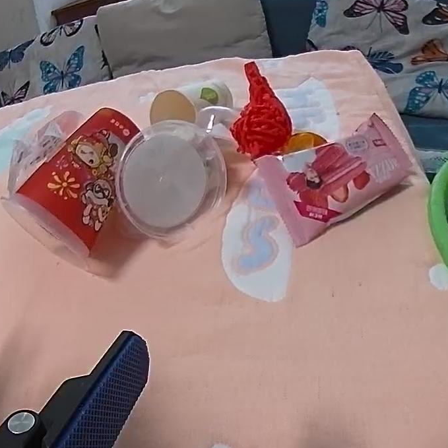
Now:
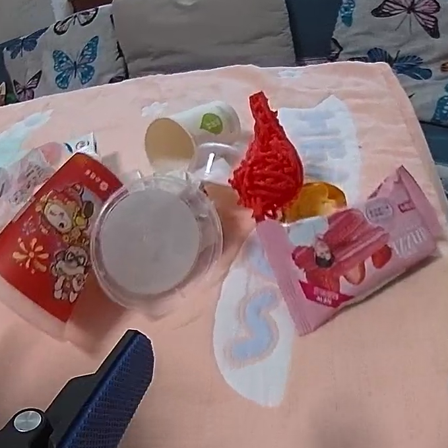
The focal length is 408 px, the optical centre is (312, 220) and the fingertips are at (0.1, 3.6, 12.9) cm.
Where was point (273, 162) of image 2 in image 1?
[267, 112]
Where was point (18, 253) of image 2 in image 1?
[52, 183]
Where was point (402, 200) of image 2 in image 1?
[376, 138]
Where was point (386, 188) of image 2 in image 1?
[362, 129]
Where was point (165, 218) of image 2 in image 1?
[178, 161]
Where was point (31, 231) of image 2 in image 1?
[64, 166]
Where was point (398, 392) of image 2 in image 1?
[385, 282]
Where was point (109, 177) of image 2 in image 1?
[130, 125]
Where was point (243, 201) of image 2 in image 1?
[242, 148]
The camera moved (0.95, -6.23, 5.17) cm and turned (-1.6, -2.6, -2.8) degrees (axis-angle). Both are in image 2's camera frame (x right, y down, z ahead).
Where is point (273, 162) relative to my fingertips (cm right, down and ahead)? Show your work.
Same point in image 1: (267, 112)
Lens distortion: small
With the camera's turn undone = (267, 112) rotated by (1.6, 2.6, 2.8) degrees = (291, 99)
Disparity in y = 99 - 162 = -63 px
Pixels from centre = 99 - 220 = -121 px
Depth = (focal length × move down - pixels from centre × move ahead) / disparity = (408 × (-6.23) - (-121) × 5.17) / (-63) = (-2541.84 - (-625.57)) / (-63) = -1916.27 / (-63) = 30.4 cm
Right of the camera = (x - centre x) × depth / focal length = (273 - 312) × 30.4 / 408 = -2.9 cm
Down from the camera = (y - centre y) × depth / focal length = (162 - 220) × 30.4 / 408 = -4.3 cm
From the fingertips = (right, down, depth) - fingertips = (-2.9, -4.3, 30.4) - (0.1, 3.6, 12.9) = (-3.0, -7.9, 17.5) cm
Between the fingers? no
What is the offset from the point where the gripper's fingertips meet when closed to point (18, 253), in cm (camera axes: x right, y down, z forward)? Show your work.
Same point in image 1: (52, 183)
Lens distortion: too large to triangulate
Depth ≈ 20.3 cm
Right of the camera ≈ -18.1 cm
Down from the camera ≈ 2.0 cm
From the fingertips = (right, down, depth) - fingertips = (-18.1, 2.0, 20.3) - (0.1, 3.6, 12.9) = (-18.2, -1.6, 7.4) cm
Between the fingers? no
